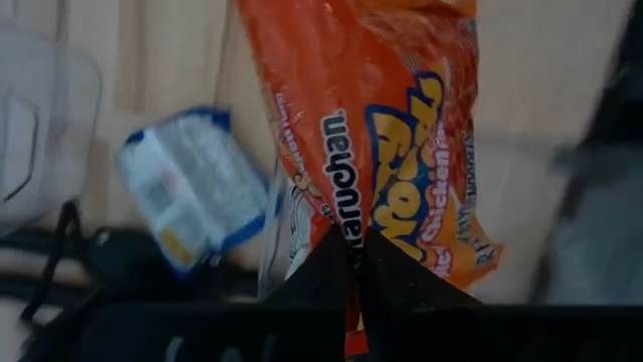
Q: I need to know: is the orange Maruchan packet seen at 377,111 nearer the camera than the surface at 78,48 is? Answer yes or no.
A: Yes
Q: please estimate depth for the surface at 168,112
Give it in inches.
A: 11.7
